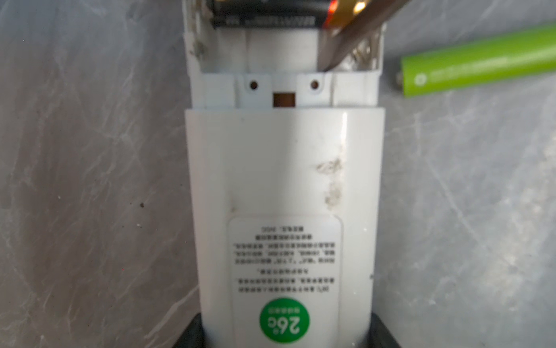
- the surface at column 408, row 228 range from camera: 8 cm
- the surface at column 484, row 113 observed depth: 7 cm
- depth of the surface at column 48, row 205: 15 cm
